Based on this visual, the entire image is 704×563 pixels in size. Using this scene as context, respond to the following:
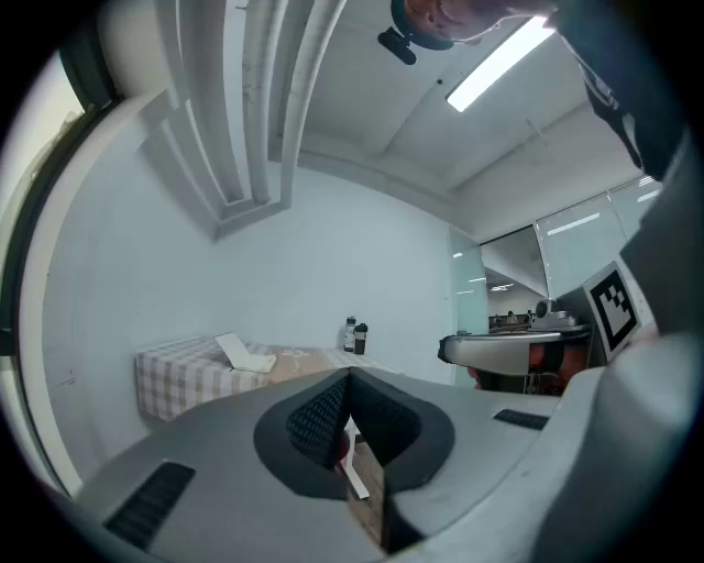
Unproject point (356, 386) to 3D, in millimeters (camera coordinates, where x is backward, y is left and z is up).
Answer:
(-94, -3, -68)

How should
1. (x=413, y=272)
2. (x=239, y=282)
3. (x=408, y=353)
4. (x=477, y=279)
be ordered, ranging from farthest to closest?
1. (x=477, y=279)
2. (x=413, y=272)
3. (x=408, y=353)
4. (x=239, y=282)

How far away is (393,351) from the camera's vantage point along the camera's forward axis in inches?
55.48

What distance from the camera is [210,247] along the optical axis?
101.3 centimetres

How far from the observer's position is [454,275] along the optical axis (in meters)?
1.984

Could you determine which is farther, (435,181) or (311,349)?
(435,181)

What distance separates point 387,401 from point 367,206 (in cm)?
180.9

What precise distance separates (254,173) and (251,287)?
805 millimetres

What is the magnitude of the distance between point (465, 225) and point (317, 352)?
295.4 cm

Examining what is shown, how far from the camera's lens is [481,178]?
2.081 metres

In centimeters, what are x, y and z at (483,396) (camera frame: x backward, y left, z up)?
(-5.1, -5.6, -5.0)

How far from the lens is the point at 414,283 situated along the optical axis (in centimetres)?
167.4

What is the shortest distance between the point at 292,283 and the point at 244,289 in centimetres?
35.0

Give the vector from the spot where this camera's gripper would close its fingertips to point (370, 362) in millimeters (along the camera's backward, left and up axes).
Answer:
(-781, -96, -422)

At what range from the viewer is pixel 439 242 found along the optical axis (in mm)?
2009

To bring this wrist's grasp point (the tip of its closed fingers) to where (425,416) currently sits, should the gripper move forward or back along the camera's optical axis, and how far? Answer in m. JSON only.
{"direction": "back", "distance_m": 0.061}

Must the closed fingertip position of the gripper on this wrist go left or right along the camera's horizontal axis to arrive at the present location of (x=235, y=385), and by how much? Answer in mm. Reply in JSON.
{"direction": "left", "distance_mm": 420}

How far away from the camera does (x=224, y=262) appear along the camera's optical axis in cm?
104.6

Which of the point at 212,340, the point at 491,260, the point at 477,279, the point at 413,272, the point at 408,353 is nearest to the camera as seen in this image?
the point at 212,340

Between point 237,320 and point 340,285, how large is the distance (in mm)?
825

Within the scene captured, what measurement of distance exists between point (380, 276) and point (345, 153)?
1.743 m

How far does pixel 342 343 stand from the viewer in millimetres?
1257

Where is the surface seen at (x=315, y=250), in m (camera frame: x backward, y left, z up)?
(-1.337, 0.305, 0.247)

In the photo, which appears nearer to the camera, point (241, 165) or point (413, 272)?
point (241, 165)

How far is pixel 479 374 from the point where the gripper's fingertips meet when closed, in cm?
11.9

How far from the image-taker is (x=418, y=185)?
7.601 feet
